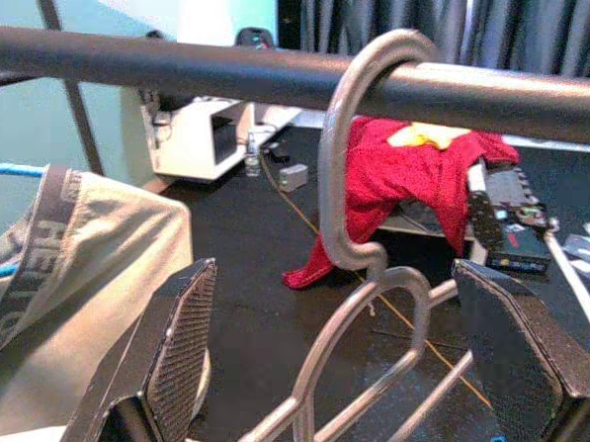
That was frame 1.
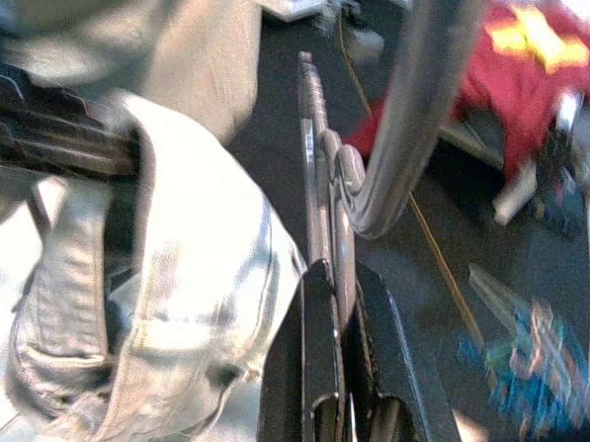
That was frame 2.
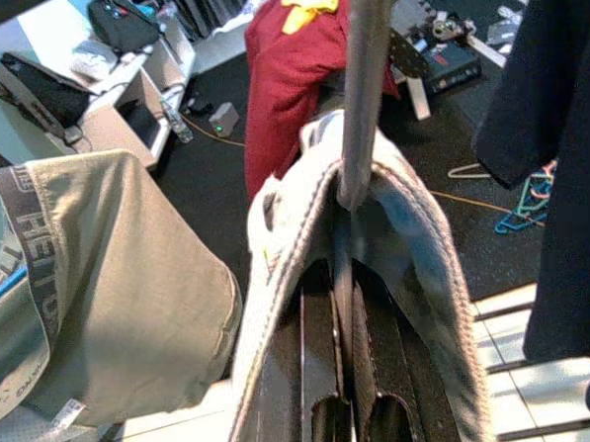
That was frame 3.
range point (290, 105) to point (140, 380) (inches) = 41
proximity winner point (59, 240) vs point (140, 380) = point (59, 240)
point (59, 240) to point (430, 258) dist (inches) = 13
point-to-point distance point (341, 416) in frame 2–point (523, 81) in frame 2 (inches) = 49
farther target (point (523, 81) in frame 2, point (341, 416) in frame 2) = point (523, 81) in frame 2
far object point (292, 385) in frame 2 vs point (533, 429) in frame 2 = point (533, 429) in frame 2
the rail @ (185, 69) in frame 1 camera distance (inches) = 5
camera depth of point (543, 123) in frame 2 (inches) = 41
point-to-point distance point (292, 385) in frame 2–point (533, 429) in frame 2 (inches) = 43
